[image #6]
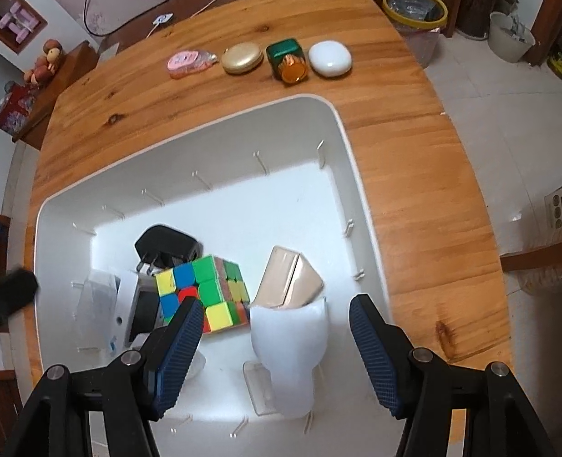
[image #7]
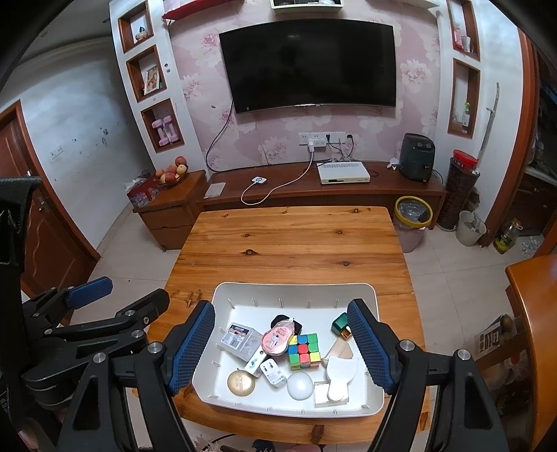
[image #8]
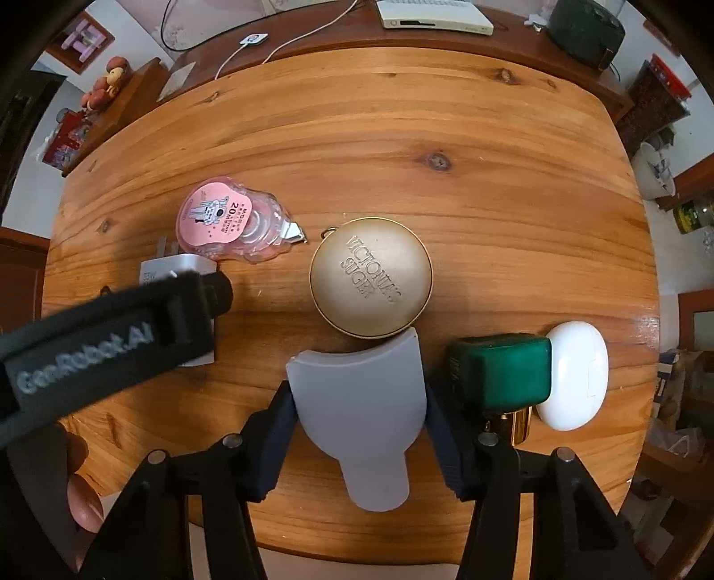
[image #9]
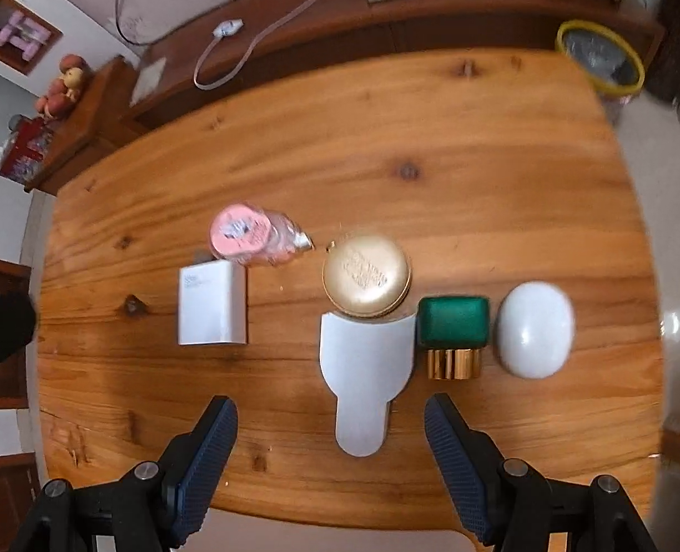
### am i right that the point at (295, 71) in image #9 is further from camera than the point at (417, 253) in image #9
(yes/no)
Yes

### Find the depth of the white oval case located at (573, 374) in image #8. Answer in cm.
Looks like 9.4 centimeters.

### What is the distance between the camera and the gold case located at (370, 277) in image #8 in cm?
Estimated at 11.0 centimeters.

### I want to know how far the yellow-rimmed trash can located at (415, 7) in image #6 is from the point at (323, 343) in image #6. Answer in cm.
My estimate is 118.8 centimeters.

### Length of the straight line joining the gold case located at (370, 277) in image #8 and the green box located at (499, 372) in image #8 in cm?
Straight line: 6.1 centimeters.

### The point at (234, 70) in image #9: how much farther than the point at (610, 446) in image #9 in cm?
I'd say 58.3 centimeters.

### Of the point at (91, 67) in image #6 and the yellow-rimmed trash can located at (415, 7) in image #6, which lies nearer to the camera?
The yellow-rimmed trash can located at (415, 7) in image #6 is closer.

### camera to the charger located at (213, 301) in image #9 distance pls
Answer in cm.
The charger located at (213, 301) in image #9 sits about 21.1 centimeters away.

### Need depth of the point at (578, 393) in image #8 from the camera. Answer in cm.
About 9.3 centimeters.

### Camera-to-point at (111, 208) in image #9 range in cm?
Depth: 31.0 centimeters.

